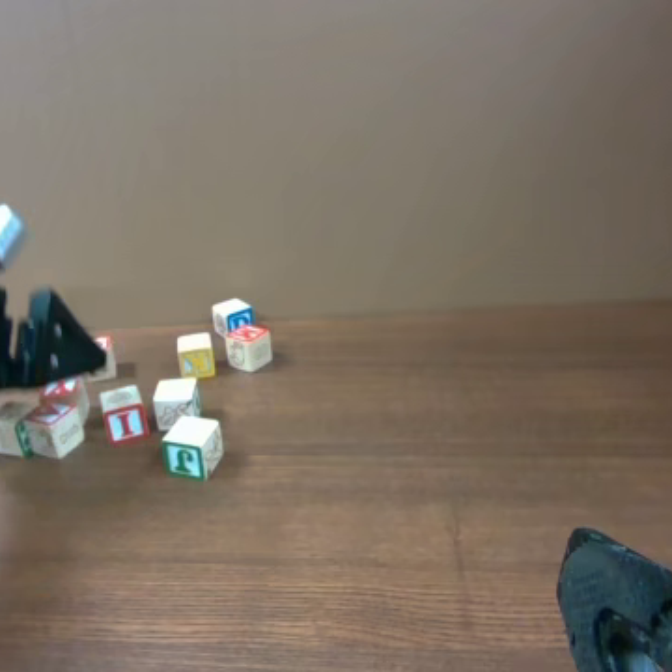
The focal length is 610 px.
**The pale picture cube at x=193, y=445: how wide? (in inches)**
1.6 inches

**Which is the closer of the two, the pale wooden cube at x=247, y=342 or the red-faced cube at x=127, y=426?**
the red-faced cube

